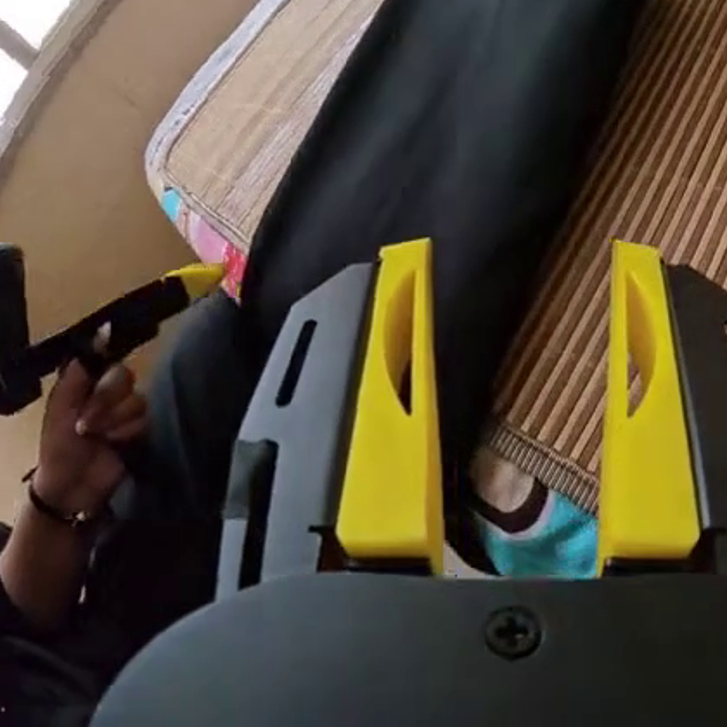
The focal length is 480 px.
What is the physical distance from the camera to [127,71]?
1.10m

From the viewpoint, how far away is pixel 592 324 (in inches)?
7.66

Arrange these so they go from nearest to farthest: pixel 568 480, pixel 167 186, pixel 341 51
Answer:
pixel 568 480
pixel 341 51
pixel 167 186

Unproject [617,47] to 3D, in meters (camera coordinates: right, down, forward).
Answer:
(0.126, -0.165, 0.192)

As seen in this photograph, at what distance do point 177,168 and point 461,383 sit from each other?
62.2cm

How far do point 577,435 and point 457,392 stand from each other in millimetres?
56

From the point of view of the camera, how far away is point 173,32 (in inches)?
43.01

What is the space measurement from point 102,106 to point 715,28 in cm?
139.8

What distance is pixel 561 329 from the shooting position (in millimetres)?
205

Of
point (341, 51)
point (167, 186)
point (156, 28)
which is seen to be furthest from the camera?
point (156, 28)

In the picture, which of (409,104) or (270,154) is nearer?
(409,104)

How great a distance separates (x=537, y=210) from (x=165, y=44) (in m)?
1.33

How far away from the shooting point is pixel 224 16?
1.11 meters

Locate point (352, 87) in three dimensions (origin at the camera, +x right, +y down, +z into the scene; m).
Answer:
(-0.020, -0.217, 0.354)

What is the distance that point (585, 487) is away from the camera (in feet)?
0.59

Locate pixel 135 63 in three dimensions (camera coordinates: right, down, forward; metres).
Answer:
(-0.661, -0.732, 1.100)

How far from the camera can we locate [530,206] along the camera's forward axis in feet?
0.68

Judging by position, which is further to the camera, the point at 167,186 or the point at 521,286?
the point at 167,186

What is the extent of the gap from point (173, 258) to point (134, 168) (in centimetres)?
28.3

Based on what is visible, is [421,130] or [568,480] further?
[421,130]

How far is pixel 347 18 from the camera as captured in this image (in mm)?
496

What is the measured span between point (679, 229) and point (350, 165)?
0.752 ft

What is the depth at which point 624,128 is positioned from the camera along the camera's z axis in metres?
0.20
